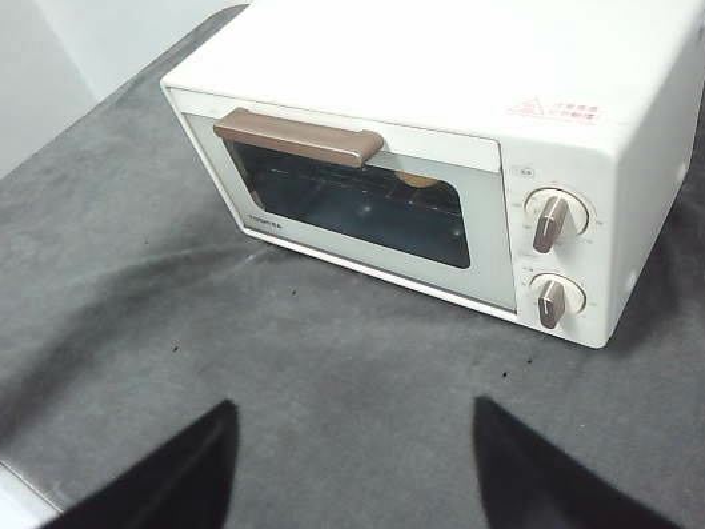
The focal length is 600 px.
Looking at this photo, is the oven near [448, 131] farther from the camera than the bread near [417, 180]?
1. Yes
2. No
2. No
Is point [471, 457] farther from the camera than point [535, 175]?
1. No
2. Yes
2. Yes
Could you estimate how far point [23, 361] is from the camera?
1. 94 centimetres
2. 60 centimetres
2. 60 centimetres
